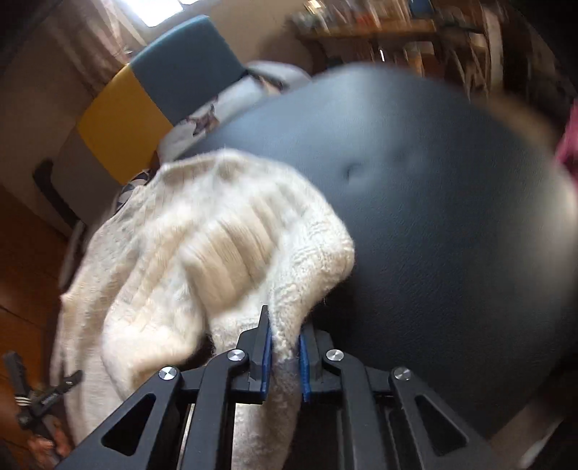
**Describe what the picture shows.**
A rumpled cream-colored cloth is draped over the edge of a dark, rounded padded surface, with black gripper fingers in front of it and yellow and blue fabric behind.

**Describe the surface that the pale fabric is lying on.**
It is a smooth, dark, leather-like surface with a rounded edge.

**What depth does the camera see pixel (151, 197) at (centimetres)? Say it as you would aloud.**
Thirty centimetres

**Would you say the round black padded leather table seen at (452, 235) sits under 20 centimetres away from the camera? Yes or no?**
Yes

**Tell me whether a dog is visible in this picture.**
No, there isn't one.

